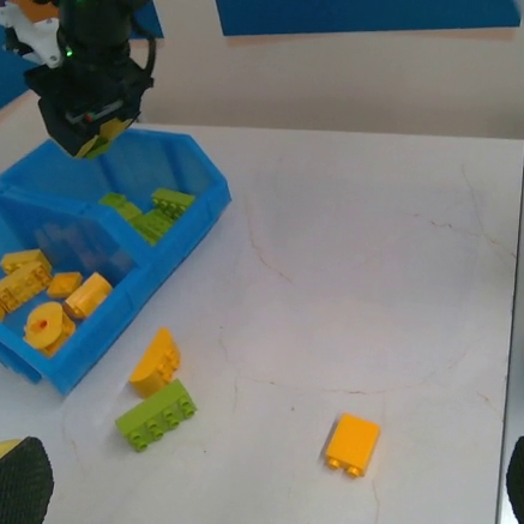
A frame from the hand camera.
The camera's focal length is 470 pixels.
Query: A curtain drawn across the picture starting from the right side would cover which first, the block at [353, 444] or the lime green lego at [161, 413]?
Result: the block
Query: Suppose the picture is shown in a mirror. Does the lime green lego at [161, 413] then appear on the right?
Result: yes
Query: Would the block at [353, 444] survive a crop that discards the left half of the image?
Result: yes
